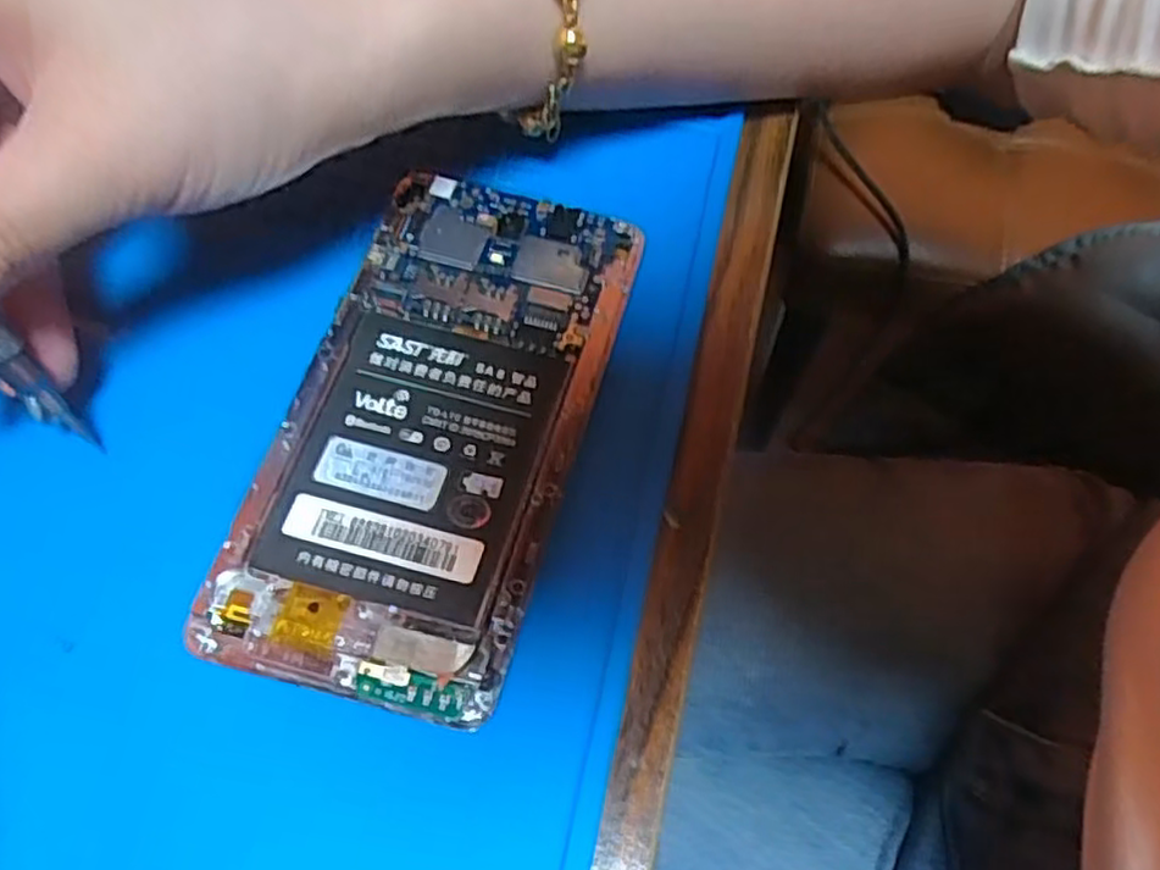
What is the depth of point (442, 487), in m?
0.200
